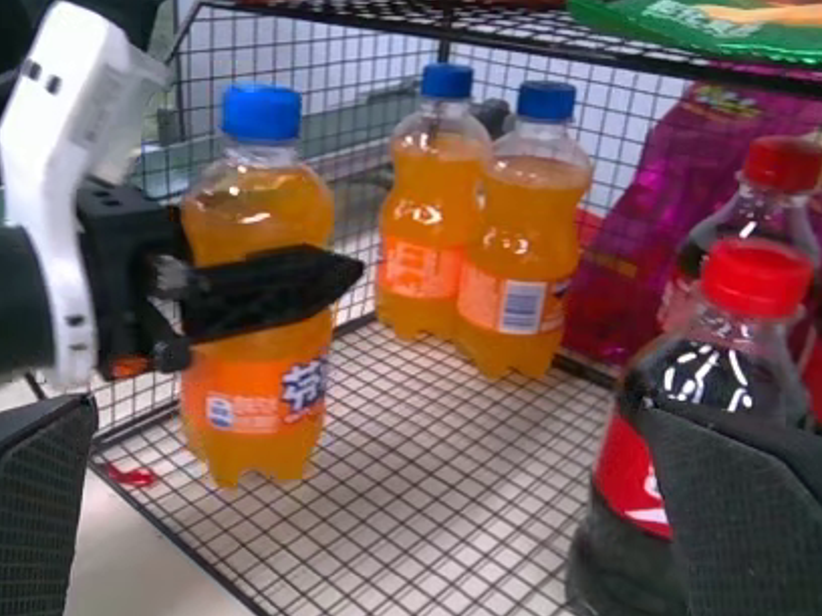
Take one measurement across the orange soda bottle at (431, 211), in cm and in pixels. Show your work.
Actual size: about 15.4 cm
Edges: (416, 334), (450, 64)
Size in pixels = sqrt((450 - 416)^2 + (334 - 64)^2) = 272 px
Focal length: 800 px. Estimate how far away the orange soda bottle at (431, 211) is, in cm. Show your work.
Depth = focal length * actual size / size in pixels = 800 * 15.4 / 272 = 45.3 cm
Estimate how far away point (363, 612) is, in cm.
31.4
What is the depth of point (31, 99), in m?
0.235
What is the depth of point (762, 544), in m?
0.076
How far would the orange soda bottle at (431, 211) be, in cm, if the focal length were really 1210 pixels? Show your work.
Depth = focal length * actual size / size in pixels = 1210 * 15.4 / 272 = 68.5 cm
